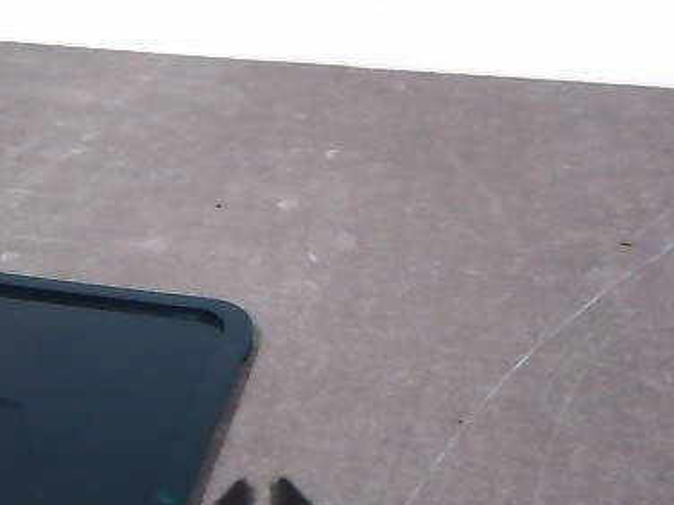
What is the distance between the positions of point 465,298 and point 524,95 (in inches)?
12.79

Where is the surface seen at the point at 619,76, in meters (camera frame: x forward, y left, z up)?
(0.712, -0.231, 0.145)

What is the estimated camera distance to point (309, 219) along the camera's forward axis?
18.42 inches

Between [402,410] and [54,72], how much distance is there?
0.493 metres

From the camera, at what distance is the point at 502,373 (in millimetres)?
351

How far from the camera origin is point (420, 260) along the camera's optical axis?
43.3 cm

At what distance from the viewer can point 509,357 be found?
0.362 meters

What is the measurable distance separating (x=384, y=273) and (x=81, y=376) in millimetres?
167

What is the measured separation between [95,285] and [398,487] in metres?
0.178

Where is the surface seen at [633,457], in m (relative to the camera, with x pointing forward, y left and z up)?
(0.311, -0.110, -0.077)

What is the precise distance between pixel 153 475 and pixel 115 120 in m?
0.371

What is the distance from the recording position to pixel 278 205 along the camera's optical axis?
1.582 ft

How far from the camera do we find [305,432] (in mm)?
309

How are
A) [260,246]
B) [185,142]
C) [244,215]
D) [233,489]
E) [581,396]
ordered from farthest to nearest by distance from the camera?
[185,142] → [244,215] → [260,246] → [581,396] → [233,489]

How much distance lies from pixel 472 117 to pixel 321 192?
0.594 feet

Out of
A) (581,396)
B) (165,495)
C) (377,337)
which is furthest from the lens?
(377,337)

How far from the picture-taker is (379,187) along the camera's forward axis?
20.13 inches

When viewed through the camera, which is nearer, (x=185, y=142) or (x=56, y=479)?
(x=56, y=479)

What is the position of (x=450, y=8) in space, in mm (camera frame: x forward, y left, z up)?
(699, -92, 201)

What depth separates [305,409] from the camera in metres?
0.321

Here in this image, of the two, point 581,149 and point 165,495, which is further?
point 581,149

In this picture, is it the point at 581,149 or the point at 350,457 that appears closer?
the point at 350,457

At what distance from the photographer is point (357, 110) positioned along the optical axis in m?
0.634
